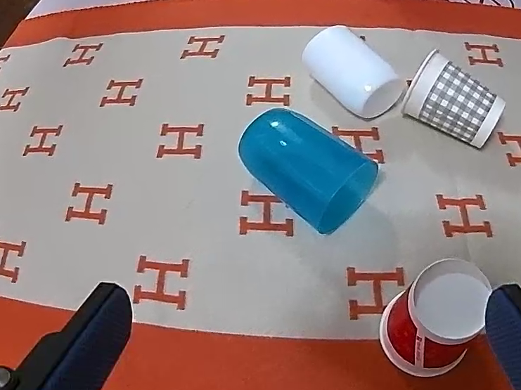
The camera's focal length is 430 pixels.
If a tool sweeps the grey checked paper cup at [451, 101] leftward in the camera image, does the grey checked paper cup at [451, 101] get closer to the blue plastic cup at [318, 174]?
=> yes
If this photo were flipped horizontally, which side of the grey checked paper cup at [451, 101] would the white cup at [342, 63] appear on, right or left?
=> right
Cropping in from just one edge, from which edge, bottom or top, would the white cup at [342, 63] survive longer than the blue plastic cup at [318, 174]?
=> bottom
